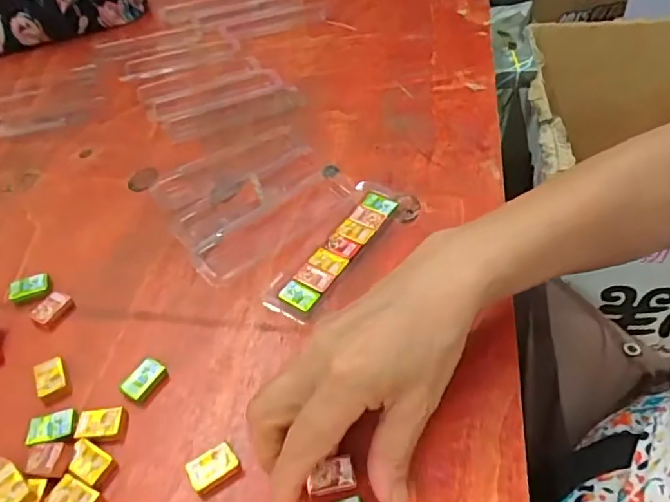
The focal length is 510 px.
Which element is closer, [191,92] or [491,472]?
[491,472]

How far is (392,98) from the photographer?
0.509 m

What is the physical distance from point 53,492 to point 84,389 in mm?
65

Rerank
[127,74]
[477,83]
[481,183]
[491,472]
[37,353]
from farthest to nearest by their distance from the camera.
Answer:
[127,74] > [477,83] > [481,183] > [37,353] > [491,472]

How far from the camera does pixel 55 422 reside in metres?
0.297

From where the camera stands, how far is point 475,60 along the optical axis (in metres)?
0.540

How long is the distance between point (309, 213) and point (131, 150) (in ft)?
0.652

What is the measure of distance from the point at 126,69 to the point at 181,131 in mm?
143

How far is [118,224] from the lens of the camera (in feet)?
1.362

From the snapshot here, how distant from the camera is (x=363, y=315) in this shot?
0.819ft

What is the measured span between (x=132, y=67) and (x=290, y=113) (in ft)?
0.702

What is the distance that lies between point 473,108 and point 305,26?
24.9 cm

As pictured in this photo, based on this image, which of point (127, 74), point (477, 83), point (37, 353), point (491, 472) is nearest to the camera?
point (491, 472)

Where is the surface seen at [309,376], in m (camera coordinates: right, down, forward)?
(-0.012, 0.060, 0.244)

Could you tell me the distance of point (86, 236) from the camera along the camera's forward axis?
409mm

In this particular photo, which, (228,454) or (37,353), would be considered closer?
(228,454)

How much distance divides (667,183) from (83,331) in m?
0.376

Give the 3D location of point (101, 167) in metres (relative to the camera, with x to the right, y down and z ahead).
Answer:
(-0.213, -0.077, 0.469)

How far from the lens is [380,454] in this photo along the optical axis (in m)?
0.252

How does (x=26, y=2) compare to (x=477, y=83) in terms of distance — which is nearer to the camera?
(x=477, y=83)

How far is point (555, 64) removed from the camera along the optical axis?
69.3cm

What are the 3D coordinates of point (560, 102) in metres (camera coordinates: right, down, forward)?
(0.323, -0.214, 0.738)

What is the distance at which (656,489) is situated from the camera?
0.222 meters
